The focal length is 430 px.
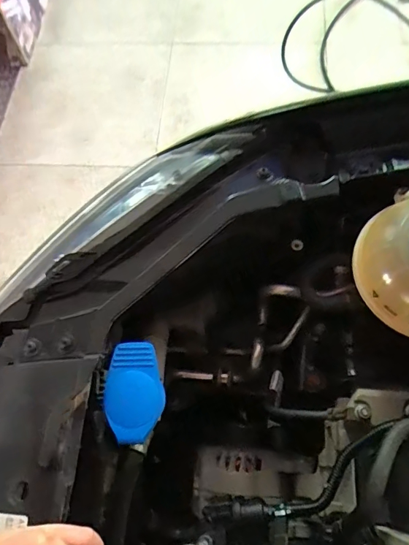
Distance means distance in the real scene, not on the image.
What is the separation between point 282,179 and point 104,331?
26.7cm

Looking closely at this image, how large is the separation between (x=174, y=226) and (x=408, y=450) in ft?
1.08

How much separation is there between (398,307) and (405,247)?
2.36 inches

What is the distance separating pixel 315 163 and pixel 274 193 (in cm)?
6.0

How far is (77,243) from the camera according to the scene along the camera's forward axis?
527 mm

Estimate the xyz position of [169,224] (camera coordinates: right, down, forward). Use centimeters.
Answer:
(-4.2, -5.7, 51.1)

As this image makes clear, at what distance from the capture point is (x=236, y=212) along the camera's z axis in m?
0.49

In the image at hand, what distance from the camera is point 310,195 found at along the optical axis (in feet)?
1.61

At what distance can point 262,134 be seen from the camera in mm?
531

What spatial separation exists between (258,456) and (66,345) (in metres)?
0.31

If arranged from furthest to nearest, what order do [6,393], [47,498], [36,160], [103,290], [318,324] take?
[36,160] → [318,324] → [103,290] → [6,393] → [47,498]

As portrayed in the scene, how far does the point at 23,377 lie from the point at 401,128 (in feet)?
1.62

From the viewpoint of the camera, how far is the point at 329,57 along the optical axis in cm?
181.4

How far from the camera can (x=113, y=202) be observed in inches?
21.09

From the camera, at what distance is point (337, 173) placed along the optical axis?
49.8 cm

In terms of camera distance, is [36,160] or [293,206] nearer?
[293,206]

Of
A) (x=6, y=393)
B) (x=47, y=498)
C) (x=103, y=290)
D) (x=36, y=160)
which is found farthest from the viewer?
(x=36, y=160)

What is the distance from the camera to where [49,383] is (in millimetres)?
435

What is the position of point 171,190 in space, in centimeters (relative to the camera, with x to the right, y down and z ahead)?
(-4.0, -9.9, 52.1)

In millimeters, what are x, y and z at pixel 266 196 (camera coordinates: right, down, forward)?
(72, -89, 501)

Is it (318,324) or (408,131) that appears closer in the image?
(408,131)

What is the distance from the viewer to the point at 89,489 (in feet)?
1.56

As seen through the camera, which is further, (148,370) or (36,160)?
(36,160)
